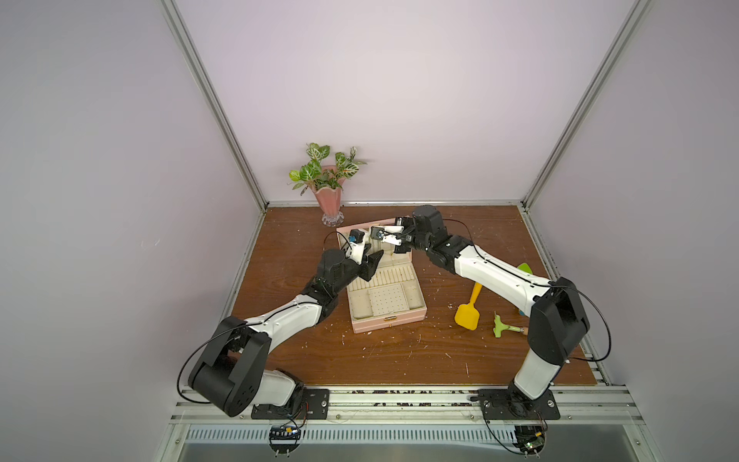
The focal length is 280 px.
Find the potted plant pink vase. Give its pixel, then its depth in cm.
(326, 182), 103.4 cm
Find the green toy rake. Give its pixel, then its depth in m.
(497, 331), 0.865 m
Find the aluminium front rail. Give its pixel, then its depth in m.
(354, 403), 0.769 m
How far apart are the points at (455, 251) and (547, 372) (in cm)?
29.1
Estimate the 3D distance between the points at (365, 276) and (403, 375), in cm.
31.1
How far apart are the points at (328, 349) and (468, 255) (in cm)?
53.3
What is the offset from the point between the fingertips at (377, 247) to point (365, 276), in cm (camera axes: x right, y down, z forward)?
-3.3, 7.4, -7.1
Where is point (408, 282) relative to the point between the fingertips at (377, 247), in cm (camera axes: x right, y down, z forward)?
9.9, 11.8, 6.7
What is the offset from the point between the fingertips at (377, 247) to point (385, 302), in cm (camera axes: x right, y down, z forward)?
2.4, 17.0, 2.0
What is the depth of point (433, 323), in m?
0.895
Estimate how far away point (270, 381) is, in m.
0.550
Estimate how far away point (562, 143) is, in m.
1.005
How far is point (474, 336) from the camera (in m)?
0.861
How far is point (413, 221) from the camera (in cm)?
67.1
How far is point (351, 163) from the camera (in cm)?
96.9
